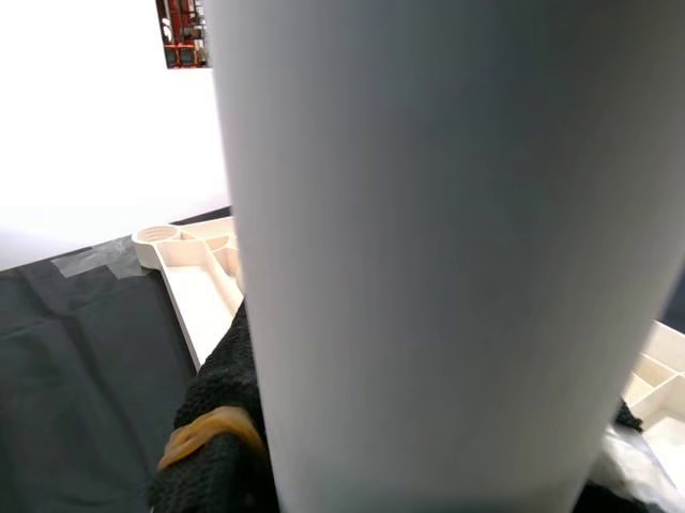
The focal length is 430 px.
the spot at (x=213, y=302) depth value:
39.7cm
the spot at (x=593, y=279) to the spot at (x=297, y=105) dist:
3.9cm
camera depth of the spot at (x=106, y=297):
45.2cm
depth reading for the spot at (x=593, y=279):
4.9cm
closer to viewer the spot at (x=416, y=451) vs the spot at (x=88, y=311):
the spot at (x=416, y=451)
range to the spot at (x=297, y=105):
4.7cm
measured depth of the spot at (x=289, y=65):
4.6cm
